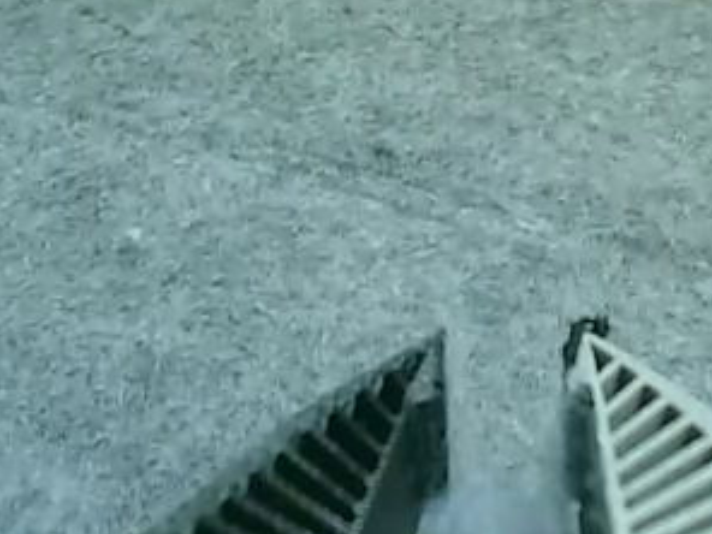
Point <246, 109> is less than 0.2 m from camera, true? Answer yes or no.
No

Estimate the distance that separates point <460, 453> and point <607, 289>. Report lengths in meters.
0.046 m

What is the depth value of point <222, 282>? Report lengths in meters.
0.242 m

From the camera's point of view, is point <460, 453> or point <227, 184> farther away?
Point <227, 184>

What is the true 3D distance from point <246, 109> to point <222, 282>? Report lengths in meters.
0.049 m

closest to cam between point <607, 289> and point <325, 95>?
Point <607, 289>

Give the depth of point <133, 513> relative to the camera. Report lengths in meters.
0.217 m

